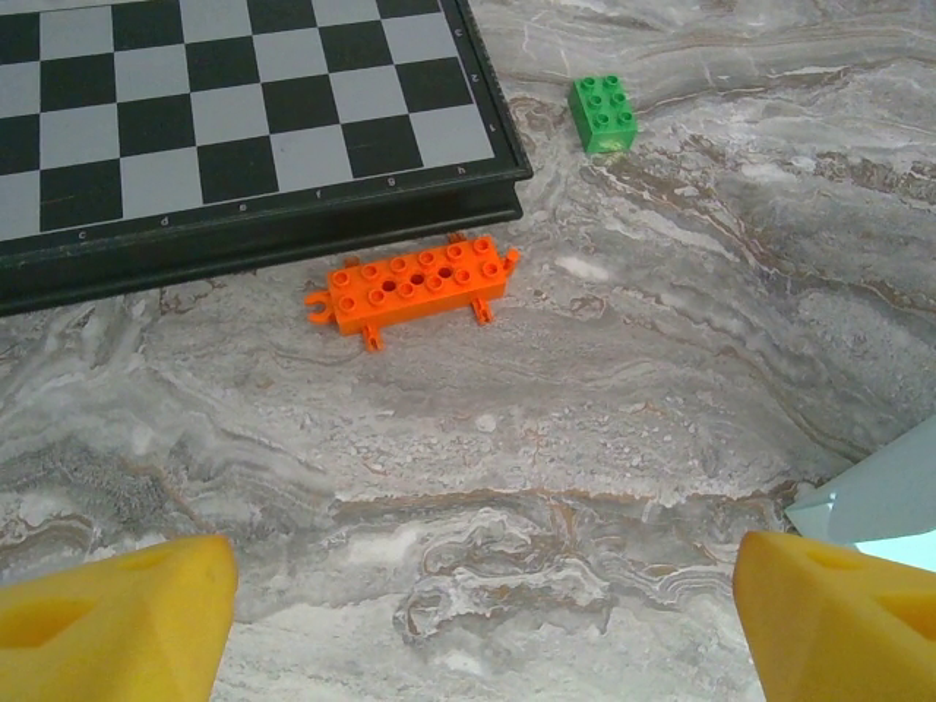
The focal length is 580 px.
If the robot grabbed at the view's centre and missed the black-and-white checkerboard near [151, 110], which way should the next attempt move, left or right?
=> Left.
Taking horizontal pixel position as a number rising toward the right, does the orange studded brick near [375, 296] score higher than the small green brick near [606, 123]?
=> No.
